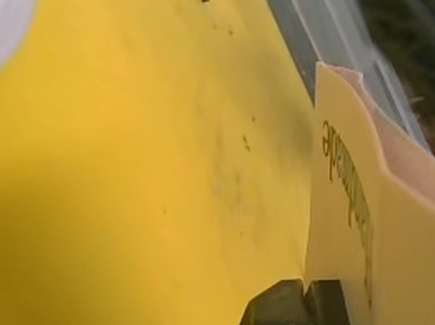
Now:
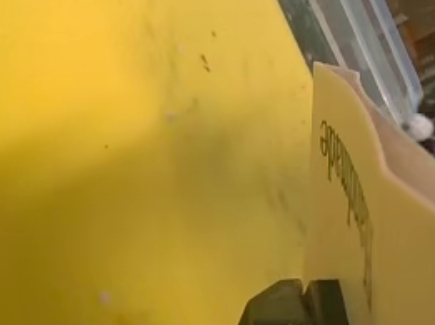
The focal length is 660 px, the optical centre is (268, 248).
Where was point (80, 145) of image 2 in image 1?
[143, 206]
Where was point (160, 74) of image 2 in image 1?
[208, 150]
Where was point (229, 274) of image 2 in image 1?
out of view
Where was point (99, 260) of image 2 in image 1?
[157, 307]
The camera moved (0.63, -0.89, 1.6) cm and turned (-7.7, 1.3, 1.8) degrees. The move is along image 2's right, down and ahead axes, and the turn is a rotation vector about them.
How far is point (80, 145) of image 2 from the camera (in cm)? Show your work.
In image 1: (143, 206)
Lens distortion: small
Without the rotation = (143, 206) rotated by (7.7, -1.3, -1.8) degrees = (122, 120)
Shift in x = 122 - 80 = 42 px
Pixels from centre = 122 - 268 = -146 px
Depth = (focal length * move right - pixels from centre * move ahead) / shift = (660 * 0.63 - (-146) * 1.6) / 42 = (415.8 - (-233.6)) / 42 = 649.4 / 42 = 15.5 cm
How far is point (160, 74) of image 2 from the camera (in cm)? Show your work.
In image 1: (208, 150)
Lens distortion: small
Without the rotation = (208, 150) rotated by (7.7, -1.3, -1.8) degrees = (186, 59)
Shift in x = 186 - 160 = 26 px
Pixels from centre = 186 - 268 = -82 px
Depth = (focal length * move right - pixels from centre * move ahead) / shift = (660 * 0.63 - (-82) * 1.6) / 26 = (415.8 - (-131.2)) / 26 = 547 / 26 = 21.0 cm
